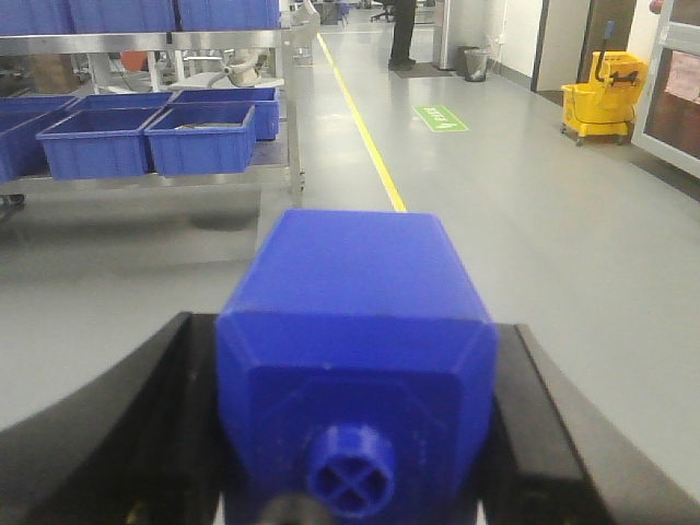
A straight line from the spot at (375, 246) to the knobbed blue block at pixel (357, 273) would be 0.012 m long.
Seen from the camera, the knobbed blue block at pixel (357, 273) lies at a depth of 0.093 m.
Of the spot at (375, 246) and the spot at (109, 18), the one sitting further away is the spot at (109, 18).
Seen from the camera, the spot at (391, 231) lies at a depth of 0.112 m.
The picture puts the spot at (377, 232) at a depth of 0.111 m.
